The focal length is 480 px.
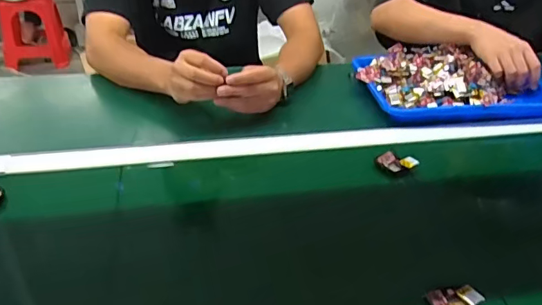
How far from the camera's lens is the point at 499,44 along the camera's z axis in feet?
2.84

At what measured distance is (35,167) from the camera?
67.8cm

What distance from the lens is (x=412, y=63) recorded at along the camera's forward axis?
91.8cm

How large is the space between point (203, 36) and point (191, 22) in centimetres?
4.1

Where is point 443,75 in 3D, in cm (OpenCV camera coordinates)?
(31.0, -13.8, 86.2)

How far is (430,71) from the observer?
884mm

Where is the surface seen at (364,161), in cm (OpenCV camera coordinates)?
(13.5, 1.3, 69.7)

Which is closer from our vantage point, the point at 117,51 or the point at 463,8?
the point at 117,51

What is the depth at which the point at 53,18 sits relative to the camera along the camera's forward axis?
2.54m

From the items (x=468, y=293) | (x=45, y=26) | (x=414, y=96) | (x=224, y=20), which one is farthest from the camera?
(x=45, y=26)

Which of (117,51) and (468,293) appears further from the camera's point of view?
(117,51)

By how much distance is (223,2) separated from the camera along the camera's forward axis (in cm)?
105.4

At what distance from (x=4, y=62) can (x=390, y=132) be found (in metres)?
2.41

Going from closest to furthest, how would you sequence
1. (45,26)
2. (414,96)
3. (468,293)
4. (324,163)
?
(468,293) → (324,163) → (414,96) → (45,26)

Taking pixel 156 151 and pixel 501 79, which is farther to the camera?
pixel 501 79

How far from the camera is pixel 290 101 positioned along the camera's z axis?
0.86 m

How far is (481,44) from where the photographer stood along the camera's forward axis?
883 millimetres

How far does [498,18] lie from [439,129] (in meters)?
0.56

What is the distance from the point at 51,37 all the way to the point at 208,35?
72.91 inches

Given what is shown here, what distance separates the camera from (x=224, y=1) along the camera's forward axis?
105.3 cm

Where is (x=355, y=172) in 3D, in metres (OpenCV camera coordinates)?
(0.121, 0.029, 0.695)

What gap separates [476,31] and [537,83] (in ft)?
0.47

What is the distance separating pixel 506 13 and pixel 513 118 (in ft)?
1.72
